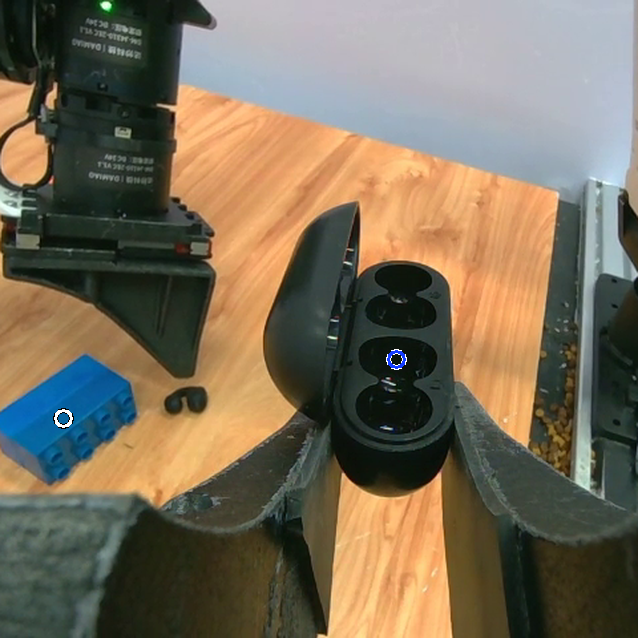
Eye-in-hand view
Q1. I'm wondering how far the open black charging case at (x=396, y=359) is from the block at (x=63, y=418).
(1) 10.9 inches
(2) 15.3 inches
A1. 1

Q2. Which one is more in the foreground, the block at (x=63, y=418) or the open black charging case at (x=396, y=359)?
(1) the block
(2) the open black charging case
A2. 2

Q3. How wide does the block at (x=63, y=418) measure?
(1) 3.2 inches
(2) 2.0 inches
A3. 2

